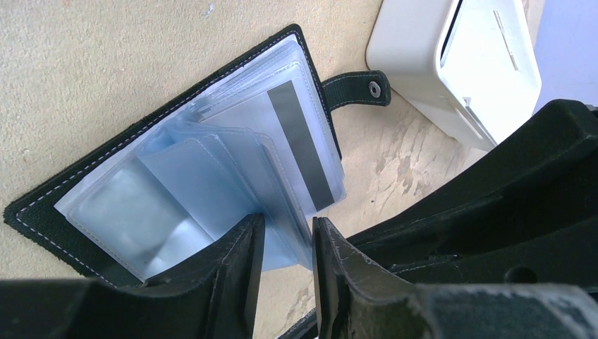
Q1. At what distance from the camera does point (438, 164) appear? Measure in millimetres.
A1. Roughly 373 millimetres from the viewpoint.

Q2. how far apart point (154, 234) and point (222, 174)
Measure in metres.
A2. About 0.048 metres.

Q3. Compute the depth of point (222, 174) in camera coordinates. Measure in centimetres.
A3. The camera is 12.5 centimetres from point (222, 174).

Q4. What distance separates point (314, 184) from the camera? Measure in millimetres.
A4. It's about 179 millimetres away.

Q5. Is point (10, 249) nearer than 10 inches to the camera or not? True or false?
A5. True

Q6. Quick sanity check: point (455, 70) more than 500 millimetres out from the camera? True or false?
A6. False

